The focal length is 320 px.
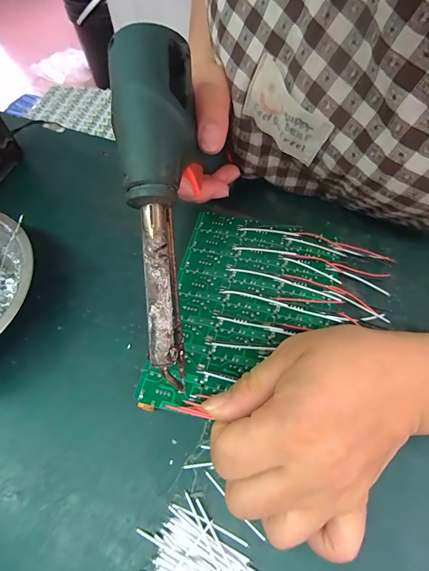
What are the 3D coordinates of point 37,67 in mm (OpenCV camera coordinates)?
(-1152, -1415, 2049)

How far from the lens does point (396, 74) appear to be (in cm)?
13.9

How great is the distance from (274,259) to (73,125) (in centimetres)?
68.3

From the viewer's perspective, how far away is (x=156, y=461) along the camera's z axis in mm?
186

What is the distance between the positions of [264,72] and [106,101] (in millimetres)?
715

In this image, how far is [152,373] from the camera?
0.646 feet

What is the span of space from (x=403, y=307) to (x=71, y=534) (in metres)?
0.254

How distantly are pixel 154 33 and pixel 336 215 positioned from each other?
0.189 metres

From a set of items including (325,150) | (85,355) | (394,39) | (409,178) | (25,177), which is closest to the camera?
(394,39)

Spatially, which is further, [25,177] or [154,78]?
[25,177]

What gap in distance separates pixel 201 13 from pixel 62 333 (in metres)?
0.358

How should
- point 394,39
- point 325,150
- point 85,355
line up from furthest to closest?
point 85,355 → point 325,150 → point 394,39

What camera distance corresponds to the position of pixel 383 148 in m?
0.161

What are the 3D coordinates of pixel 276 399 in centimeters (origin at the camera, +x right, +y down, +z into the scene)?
(2.9, 5.3, 14.7)

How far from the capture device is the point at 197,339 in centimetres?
20.7

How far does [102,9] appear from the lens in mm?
1460

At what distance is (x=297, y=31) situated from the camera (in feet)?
0.540

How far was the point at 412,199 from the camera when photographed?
17.5 cm

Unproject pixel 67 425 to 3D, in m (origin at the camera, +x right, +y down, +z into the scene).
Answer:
(-0.091, 0.087, 0.196)

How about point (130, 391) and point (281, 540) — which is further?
point (130, 391)

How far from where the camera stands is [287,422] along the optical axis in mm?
137

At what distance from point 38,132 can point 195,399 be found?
12.53 inches

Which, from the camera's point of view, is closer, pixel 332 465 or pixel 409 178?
pixel 332 465
